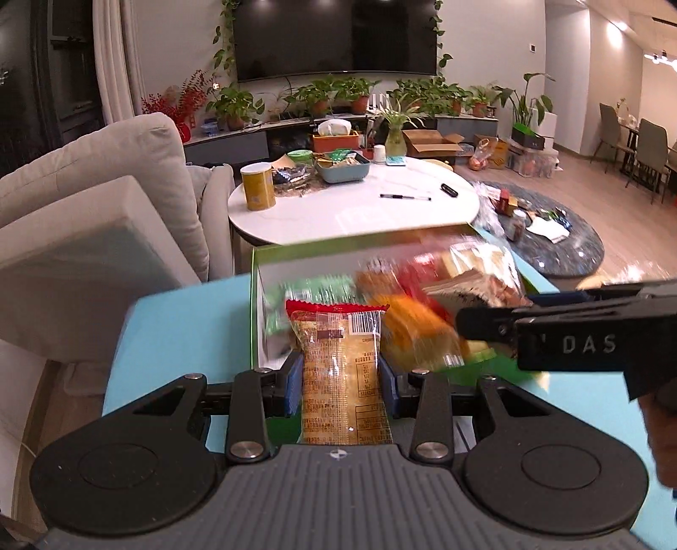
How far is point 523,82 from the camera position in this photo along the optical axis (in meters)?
2.269

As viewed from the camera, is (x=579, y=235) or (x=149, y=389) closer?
(x=149, y=389)

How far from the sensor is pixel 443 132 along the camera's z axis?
2.231 m

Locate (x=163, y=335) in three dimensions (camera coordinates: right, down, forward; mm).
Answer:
(-207, 62, 332)

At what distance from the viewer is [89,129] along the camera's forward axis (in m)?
1.356

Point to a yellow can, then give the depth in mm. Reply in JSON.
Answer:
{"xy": [258, 186], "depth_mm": 780}

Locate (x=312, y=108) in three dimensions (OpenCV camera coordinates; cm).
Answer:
(-18.4, -123.5, 199.2)

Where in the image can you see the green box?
[256,296]

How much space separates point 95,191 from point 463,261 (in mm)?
424

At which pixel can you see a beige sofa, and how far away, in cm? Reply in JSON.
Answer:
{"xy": [85, 220], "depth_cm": 27.8}

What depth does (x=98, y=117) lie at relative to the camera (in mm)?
1387

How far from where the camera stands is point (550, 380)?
0.846ft

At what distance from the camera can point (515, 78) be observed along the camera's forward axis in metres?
2.240

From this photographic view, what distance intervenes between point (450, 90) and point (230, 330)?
2.599 meters

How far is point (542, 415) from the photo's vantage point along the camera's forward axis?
7.0 centimetres

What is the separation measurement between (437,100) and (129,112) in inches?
88.44

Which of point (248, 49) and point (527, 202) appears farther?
point (248, 49)

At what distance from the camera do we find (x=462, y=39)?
1.947 metres

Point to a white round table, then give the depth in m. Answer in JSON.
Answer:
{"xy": [351, 207], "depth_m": 0.798}

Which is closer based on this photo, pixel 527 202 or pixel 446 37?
pixel 527 202

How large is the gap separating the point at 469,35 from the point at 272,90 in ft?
5.763
